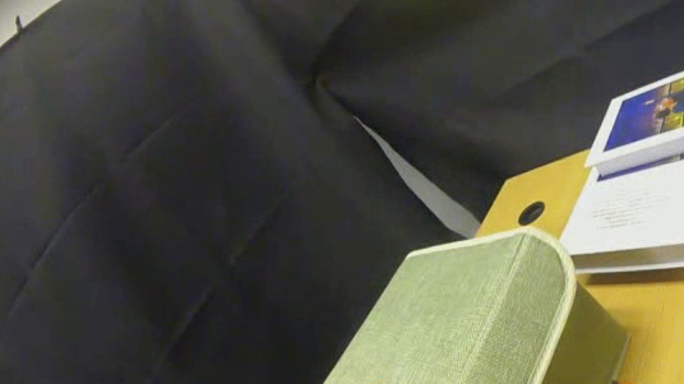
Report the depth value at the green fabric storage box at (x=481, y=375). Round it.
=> It's 9 in away.
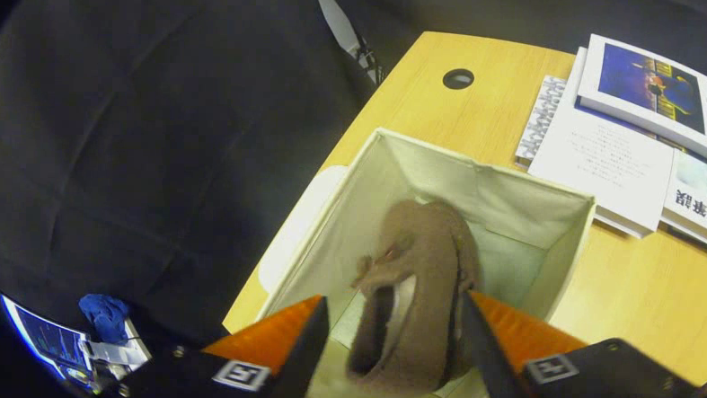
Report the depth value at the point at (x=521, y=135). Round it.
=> It's 15 in away.
